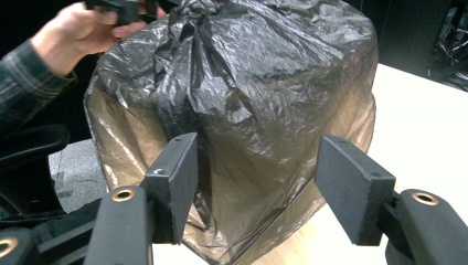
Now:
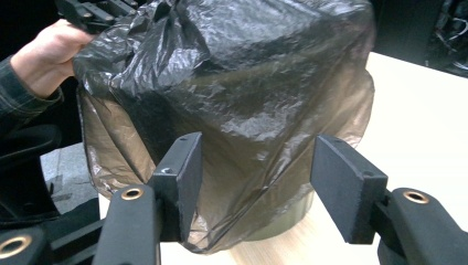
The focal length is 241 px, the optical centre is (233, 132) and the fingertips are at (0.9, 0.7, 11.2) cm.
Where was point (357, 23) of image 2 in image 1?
[363, 53]
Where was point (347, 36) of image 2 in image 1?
[355, 66]
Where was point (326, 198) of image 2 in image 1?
[331, 199]
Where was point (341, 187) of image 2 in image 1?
[348, 188]
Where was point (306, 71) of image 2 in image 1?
[321, 99]
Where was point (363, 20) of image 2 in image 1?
[369, 50]
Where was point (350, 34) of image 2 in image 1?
[358, 63]
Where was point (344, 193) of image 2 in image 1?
[351, 194]
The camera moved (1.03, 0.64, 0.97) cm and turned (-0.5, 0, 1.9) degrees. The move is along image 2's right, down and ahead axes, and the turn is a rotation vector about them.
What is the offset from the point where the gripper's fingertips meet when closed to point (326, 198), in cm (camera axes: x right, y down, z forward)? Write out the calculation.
In image 1: (331, 199)
Lens distortion: small
Corrected for the turn = (331, 199) rotated by (0.5, 0, -1.9) degrees = (333, 193)
Parallax in x = 333 - 326 = 7 px, too small to triangulate
Depth by eye ~ 9.0 cm
Right of the camera = (x - centre x) * depth / focal length = (326 - 233) * 9.0 / 241 = 3.5 cm
Down from the camera = (y - centre y) * depth / focal length = (198 - 132) * 9.0 / 241 = 2.5 cm
From the fingertips = (right, down, depth) - fingertips = (3.5, 2.5, 9.0) - (0.9, 0.7, 11.2) = (2.6, 1.8, -2.2) cm
Is that point where the fingertips would close? maybe
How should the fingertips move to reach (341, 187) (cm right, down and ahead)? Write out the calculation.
In image 1: (348, 188)
Lens distortion: small
Corrected for the turn = (348, 188) rotated by (0.5, 0, -1.9) degrees = (350, 182)
Parallax in x = 350 - 341 = 9 px, too small to triangulate
Depth by eye ~ 7.9 cm
Right of the camera = (x - centre x) * depth / focal length = (341 - 233) * 7.9 / 241 = 3.5 cm
Down from the camera = (y - centre y) * depth / focal length = (187 - 132) * 7.9 / 241 = 1.8 cm
From the fingertips = (right, down, depth) - fingertips = (3.5, 1.8, 7.9) - (0.9, 0.7, 11.2) = (2.6, 1.1, -3.3) cm
Is that point where the fingertips would close? maybe
